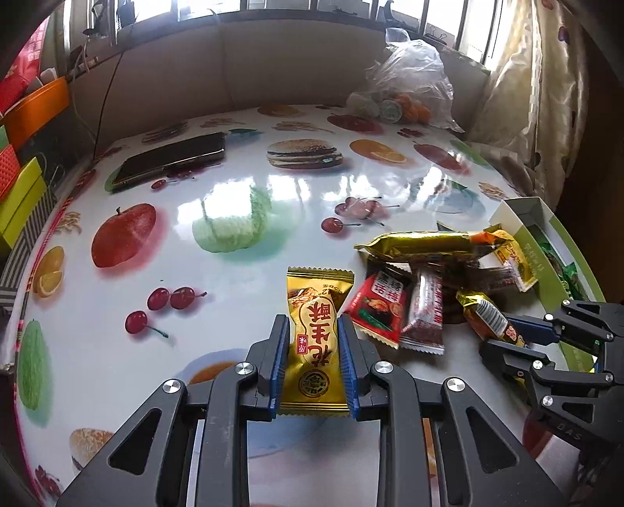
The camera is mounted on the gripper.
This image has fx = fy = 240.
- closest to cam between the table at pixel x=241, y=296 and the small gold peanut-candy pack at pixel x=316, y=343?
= small gold peanut-candy pack
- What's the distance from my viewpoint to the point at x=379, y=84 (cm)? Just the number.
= 33.6
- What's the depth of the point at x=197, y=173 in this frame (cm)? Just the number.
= 23.9
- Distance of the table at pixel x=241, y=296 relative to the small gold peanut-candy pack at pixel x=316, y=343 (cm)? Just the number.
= 6.9
